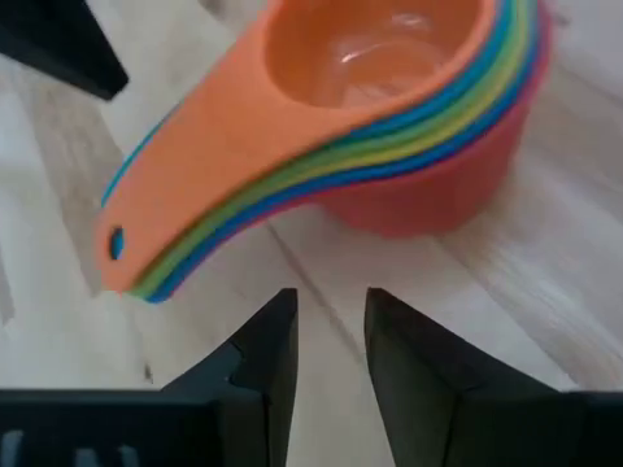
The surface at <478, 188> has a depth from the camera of 5.0 inches.
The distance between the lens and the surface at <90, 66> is 5.2 inches.
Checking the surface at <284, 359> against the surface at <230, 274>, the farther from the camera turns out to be the surface at <230, 274>.
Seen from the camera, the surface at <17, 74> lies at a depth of 11.7 inches.
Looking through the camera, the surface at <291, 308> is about 3.6 inches away.
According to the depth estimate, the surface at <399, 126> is 3.9 inches from the camera.
